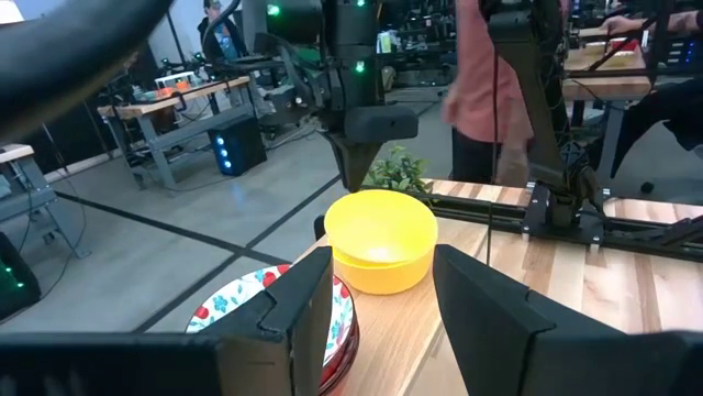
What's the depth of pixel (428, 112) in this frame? Close to 4.3 metres.
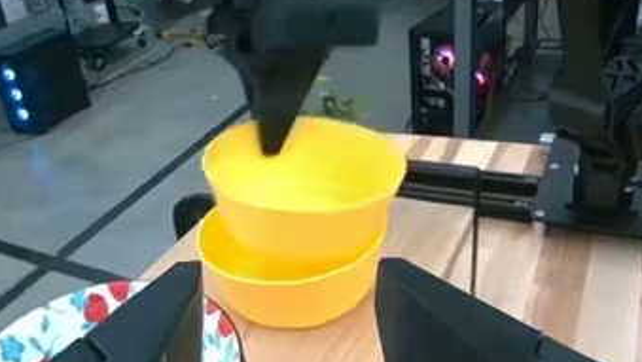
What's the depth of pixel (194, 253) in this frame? Close to 0.5 metres.
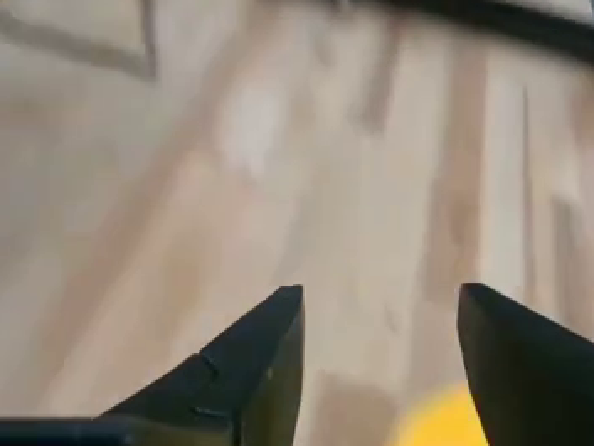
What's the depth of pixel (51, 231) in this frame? Close to 0.4 metres.
